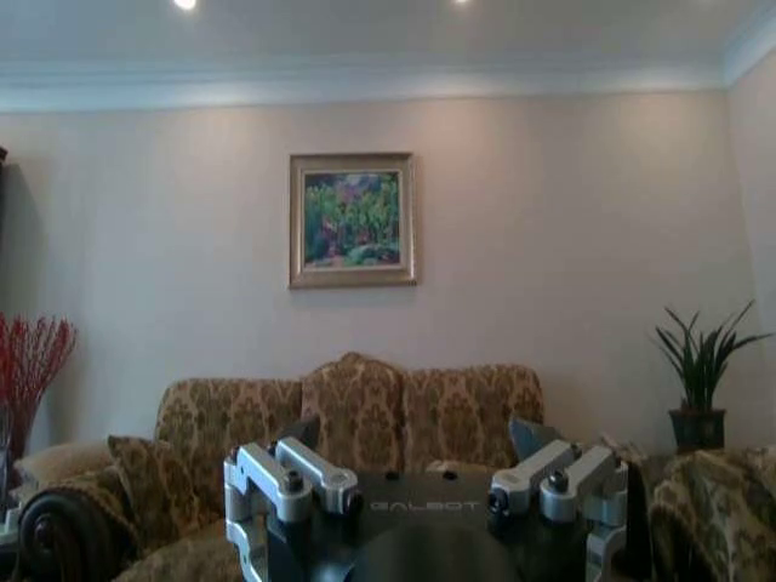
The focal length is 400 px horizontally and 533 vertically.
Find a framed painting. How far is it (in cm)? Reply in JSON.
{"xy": [353, 220], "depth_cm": 247.0}
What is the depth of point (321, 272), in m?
2.417
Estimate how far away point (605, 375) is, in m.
2.355
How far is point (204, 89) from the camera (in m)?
2.567
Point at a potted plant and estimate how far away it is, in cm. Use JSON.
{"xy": [702, 370], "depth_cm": 214.7}
